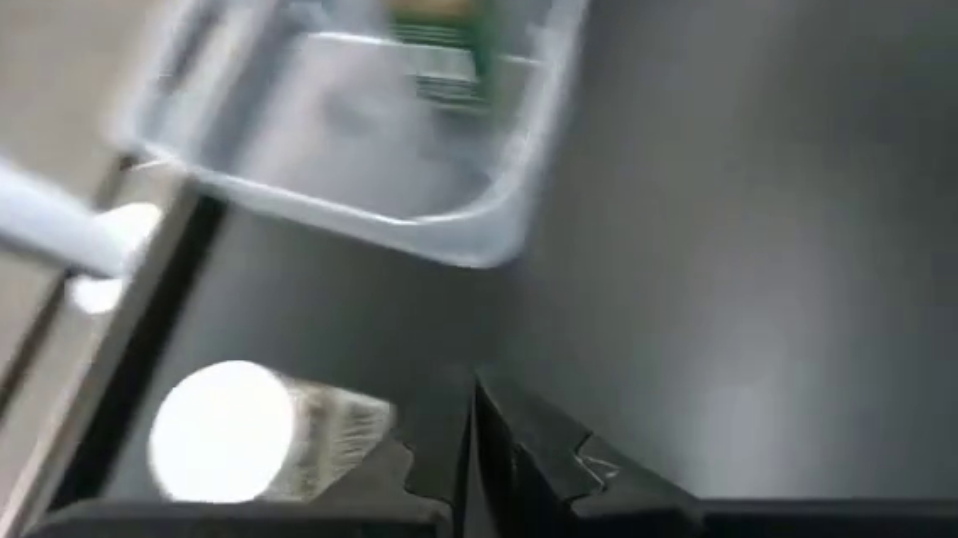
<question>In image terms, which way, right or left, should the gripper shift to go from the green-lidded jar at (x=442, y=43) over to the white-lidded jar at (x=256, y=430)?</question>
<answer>left</answer>
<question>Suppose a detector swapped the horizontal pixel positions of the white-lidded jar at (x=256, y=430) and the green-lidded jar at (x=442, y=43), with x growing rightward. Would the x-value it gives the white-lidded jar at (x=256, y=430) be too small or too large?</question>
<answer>too large</answer>
